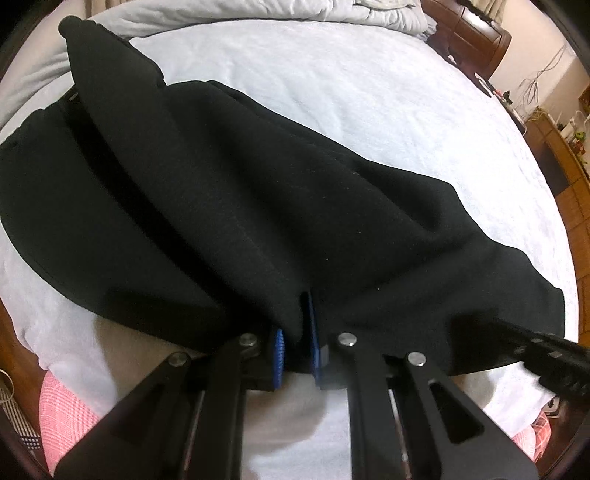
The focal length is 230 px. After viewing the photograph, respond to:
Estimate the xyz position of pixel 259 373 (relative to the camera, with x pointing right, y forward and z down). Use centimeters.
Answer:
(-1.2, 6.6, 4.4)

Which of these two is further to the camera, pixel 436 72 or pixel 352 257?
pixel 436 72

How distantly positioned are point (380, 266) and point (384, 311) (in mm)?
26

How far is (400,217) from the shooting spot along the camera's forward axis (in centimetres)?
12.9

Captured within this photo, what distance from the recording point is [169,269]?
3.79 inches

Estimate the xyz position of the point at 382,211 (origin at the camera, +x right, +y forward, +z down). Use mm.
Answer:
(52, 126, -19)

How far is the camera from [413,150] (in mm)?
212

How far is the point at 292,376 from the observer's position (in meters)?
0.104

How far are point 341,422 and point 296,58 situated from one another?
0.414m

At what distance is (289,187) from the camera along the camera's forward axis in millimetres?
118

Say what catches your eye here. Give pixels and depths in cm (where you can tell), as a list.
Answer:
- grey duvet (368, 14)
- white bed sheet (368, 92): 25.2 cm

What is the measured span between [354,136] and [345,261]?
13.8 cm

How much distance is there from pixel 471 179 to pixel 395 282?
230mm

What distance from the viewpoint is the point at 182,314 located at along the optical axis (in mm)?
94

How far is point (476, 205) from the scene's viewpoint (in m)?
0.203

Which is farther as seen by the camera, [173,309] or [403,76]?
[403,76]

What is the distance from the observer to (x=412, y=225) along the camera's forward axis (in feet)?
0.430

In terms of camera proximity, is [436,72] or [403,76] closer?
[403,76]
